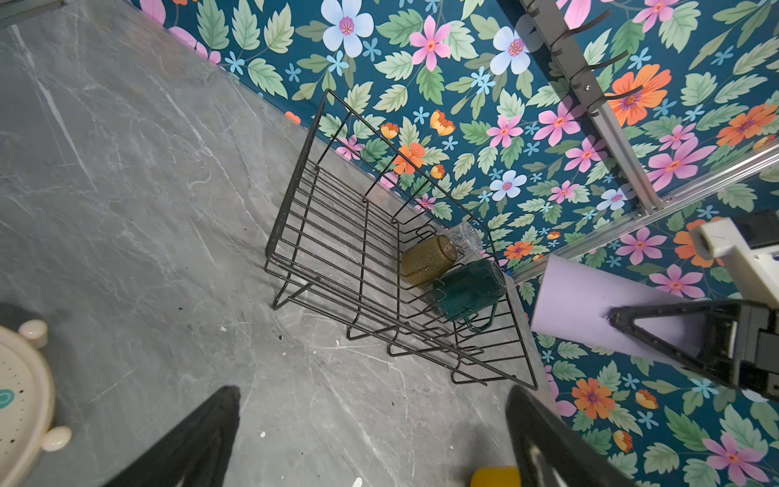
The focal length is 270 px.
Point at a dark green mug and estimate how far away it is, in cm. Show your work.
Position in the image: (472, 288)
Endpoints: (442, 313), (505, 282)
Apparent size = √((505 - 442)² + (313 - 282)²) = 70 px
True size ≈ 11.9 cm
Distance = focal length × true size / apparent size = 270 × 11.9 / 70 = 45.9 cm
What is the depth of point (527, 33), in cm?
46.6
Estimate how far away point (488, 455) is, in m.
0.446
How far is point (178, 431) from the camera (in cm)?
7.3
